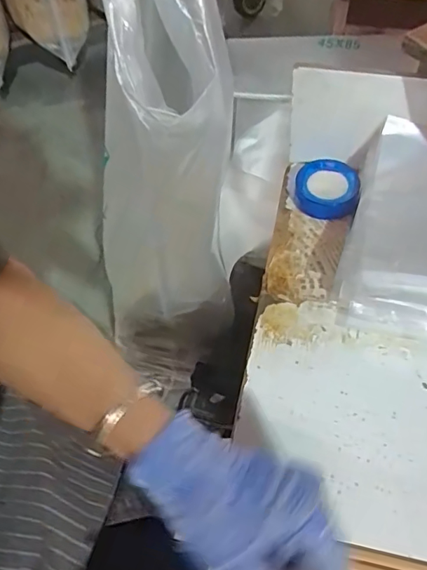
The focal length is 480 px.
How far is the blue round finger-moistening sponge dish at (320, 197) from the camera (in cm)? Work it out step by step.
Endpoints: (291, 189), (360, 189)
Real size ≈ 7.3 cm
Apparent size = 360 - 291 = 69 px
Depth = focal length · real size / apparent size = 480 · 7.3 / 69 = 50.8 cm
